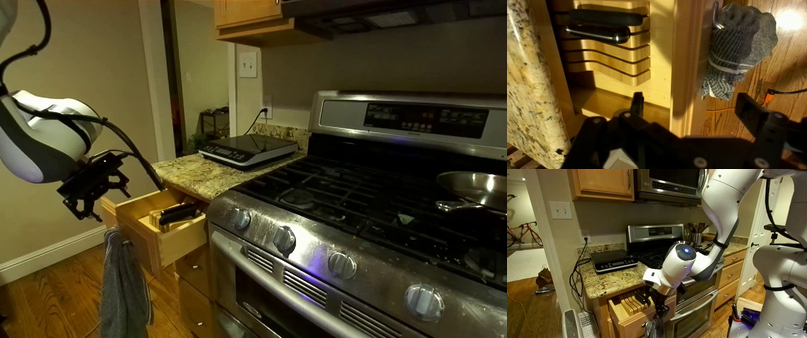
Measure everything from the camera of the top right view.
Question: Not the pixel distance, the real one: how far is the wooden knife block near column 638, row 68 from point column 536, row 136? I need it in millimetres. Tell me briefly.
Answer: That's roughly 202 mm.

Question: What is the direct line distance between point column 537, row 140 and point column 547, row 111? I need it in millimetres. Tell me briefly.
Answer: Roughly 79 mm.

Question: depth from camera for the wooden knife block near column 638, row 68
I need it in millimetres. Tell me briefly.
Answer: Its depth is about 288 mm.

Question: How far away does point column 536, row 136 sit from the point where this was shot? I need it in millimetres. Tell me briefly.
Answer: 284 mm, roughly.

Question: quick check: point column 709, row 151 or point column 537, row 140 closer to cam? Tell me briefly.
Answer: Point column 709, row 151 is in front.

